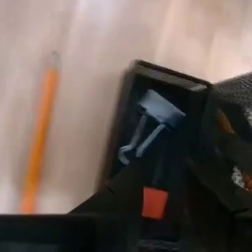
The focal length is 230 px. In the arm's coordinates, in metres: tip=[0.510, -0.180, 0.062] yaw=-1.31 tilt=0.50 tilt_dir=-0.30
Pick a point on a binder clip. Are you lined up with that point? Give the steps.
Binder clip: at (162, 109)
Spot straight below the gripper: (136, 156)
Offset right in the image ≈ 0.017 m
Offset up in the image ≈ 0.034 m
Image right, in the arm's axes = (cos(yaw), sin(yaw)) = (cos(-1.31), sin(-1.31)) = (0.258, -0.966)
Image up, in the arm's axes = (-sin(yaw), cos(yaw)) = (0.966, 0.258)
Move = offset right · image right + offset up · image up = 0.017 · (0.258, -0.966) + 0.034 · (0.966, 0.258) = (0.037, -0.008) m
Target = tip + move = (0.510, -0.180) + (0.037, -0.008) = (0.547, -0.188) m
Length of the move = √(0.037² + (-0.008)²) = 0.038 m
Lined up (within 0.02 m)? 0.038 ≥ 0.02, so no
